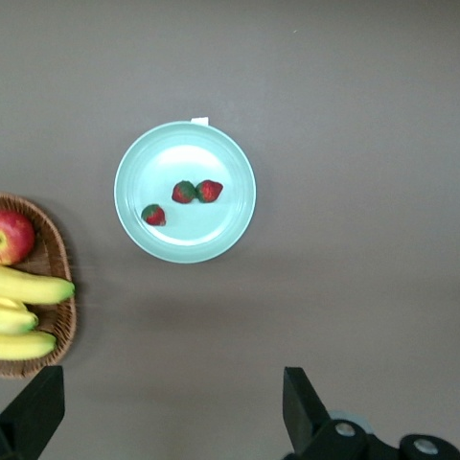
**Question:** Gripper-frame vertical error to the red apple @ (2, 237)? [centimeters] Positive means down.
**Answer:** -3.0

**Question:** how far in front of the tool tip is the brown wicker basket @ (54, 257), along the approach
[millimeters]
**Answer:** 377

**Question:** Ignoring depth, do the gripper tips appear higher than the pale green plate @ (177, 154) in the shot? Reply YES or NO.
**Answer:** NO

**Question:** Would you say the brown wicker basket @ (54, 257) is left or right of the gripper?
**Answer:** left

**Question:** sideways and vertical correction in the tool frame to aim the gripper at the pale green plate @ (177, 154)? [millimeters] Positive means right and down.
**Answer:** (-20, -143)

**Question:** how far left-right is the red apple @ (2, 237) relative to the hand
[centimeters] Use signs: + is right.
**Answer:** -24.8

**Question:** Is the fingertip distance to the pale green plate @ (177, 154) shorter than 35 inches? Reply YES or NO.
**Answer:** YES

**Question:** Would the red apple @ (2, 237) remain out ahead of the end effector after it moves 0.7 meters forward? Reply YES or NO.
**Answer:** NO

